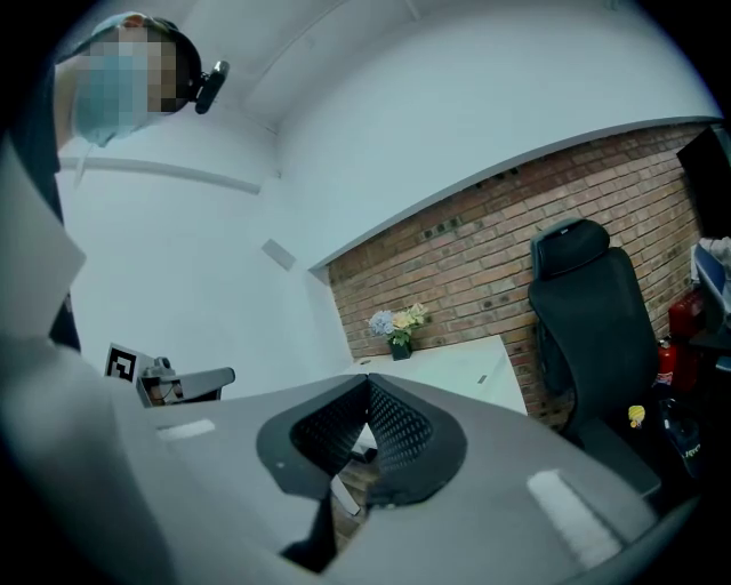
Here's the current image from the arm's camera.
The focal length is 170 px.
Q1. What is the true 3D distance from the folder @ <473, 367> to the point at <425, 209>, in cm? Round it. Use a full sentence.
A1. The distance separating the folder @ <473, 367> and the point at <425, 209> is roughly 72 cm.

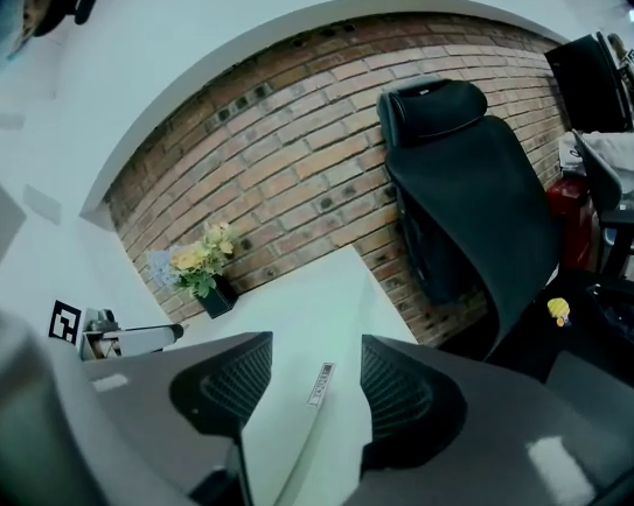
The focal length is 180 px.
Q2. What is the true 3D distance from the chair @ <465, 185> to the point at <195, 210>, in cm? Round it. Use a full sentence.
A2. The distance separating the chair @ <465, 185> and the point at <195, 210> is roughly 75 cm.

